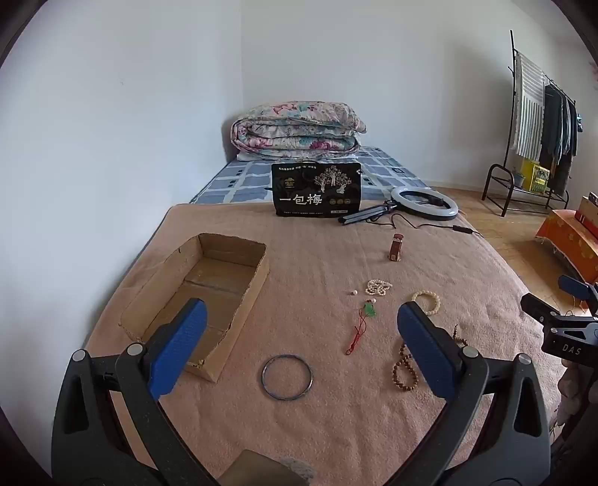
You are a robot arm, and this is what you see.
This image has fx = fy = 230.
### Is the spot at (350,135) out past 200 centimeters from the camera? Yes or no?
No.

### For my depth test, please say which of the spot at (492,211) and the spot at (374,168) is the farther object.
The spot at (492,211).

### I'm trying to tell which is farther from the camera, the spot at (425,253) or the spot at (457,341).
The spot at (425,253).

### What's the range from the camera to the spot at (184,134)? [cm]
Approximately 70.9 centimeters.

